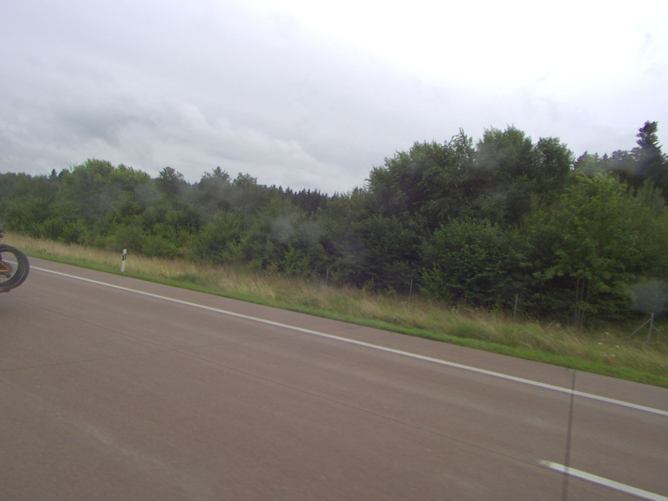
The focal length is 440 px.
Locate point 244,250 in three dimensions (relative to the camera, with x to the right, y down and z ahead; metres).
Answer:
(-7.07, 0.01, 34.41)

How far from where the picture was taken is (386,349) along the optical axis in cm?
889

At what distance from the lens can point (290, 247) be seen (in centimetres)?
3196

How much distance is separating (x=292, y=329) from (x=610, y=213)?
18295 millimetres

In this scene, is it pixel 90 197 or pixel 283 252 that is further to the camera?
pixel 90 197

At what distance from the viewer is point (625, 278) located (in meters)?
21.2

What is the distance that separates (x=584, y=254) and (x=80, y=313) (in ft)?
67.5

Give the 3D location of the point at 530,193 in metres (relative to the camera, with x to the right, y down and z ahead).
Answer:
(12.14, -3.40, 27.83)

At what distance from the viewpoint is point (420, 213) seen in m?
32.6

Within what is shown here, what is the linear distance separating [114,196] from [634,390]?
5519 centimetres

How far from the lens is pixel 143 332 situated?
7196 mm

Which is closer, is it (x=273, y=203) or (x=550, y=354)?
(x=550, y=354)

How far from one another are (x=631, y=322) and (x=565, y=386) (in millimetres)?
18224

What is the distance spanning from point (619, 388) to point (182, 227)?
37.6m

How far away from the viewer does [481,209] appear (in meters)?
27.7

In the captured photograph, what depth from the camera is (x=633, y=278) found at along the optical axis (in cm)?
2142

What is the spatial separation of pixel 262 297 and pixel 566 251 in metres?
14.8

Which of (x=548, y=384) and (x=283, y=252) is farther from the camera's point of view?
(x=283, y=252)

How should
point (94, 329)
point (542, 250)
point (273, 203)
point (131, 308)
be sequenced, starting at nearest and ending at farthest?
point (94, 329) → point (131, 308) → point (542, 250) → point (273, 203)

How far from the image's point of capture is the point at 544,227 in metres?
22.2

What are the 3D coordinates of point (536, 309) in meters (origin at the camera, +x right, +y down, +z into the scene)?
(10.77, 3.02, 23.71)

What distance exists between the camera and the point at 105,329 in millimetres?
6947

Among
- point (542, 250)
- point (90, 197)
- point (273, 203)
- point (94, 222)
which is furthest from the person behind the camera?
point (90, 197)
